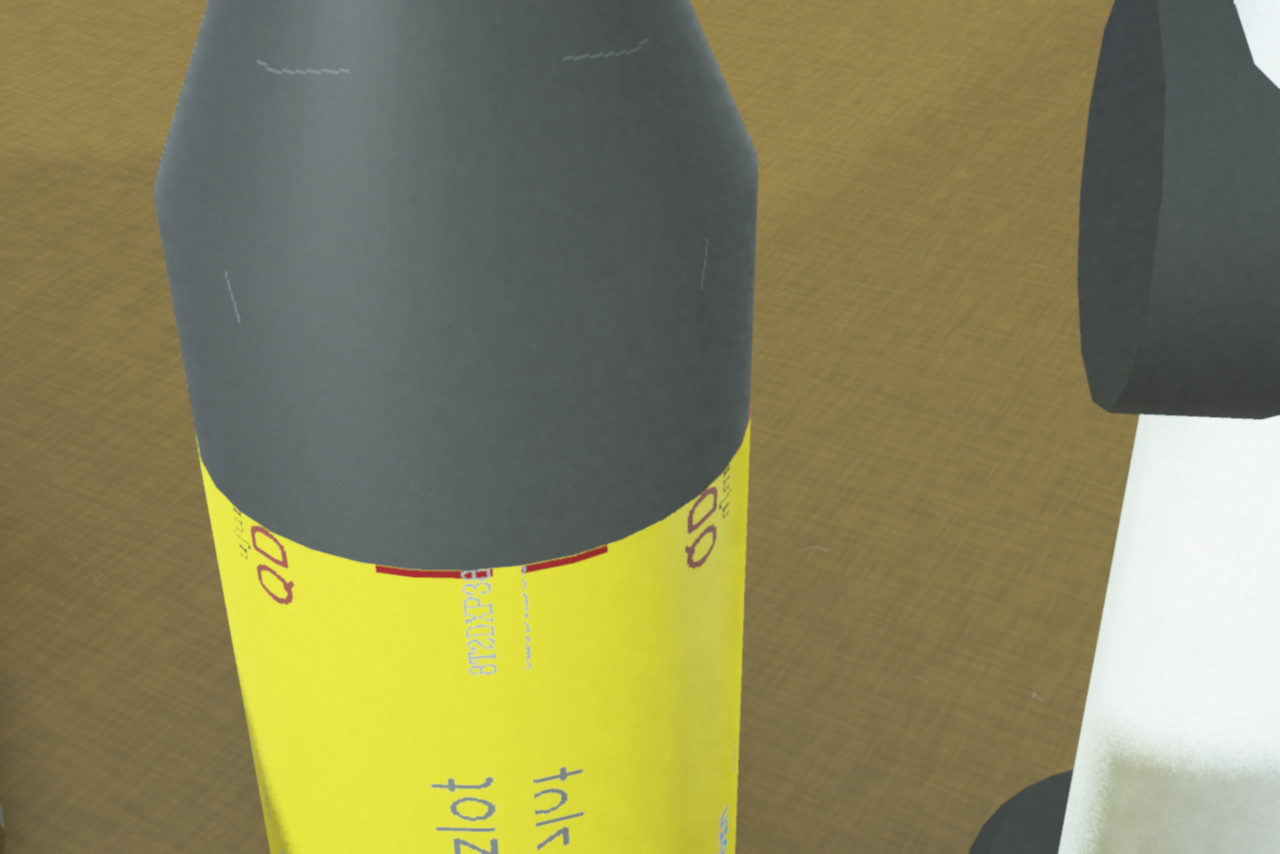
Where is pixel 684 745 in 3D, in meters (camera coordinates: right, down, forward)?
(0.006, 0.045, 0.245)

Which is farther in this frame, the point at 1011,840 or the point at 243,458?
the point at 1011,840

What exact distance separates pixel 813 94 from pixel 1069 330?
19.5 centimetres

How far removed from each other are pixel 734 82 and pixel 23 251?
0.285 m

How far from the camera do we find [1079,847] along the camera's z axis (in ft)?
0.983

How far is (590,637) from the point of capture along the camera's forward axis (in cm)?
22.2

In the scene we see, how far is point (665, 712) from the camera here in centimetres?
23.8

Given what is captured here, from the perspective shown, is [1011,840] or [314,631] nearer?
[314,631]

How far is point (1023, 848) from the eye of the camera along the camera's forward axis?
1.066ft

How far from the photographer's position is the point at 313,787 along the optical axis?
24.2 centimetres

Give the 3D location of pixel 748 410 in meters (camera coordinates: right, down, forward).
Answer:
(0.015, -0.002, 0.236)

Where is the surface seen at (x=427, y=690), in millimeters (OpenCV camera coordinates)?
(-27, 33, 222)

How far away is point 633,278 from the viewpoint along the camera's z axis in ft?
0.645

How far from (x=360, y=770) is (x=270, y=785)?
0.027 m

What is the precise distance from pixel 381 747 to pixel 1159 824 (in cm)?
12.8

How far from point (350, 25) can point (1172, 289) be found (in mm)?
102

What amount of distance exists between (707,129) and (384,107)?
4.0 cm

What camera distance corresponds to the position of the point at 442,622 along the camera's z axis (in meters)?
0.215

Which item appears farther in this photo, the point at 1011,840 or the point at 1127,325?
the point at 1011,840

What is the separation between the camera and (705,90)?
207 mm

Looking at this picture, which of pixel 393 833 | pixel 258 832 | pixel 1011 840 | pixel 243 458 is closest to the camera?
pixel 243 458

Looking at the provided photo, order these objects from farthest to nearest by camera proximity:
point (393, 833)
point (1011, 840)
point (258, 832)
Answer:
point (258, 832), point (1011, 840), point (393, 833)

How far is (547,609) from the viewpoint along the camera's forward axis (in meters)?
0.216
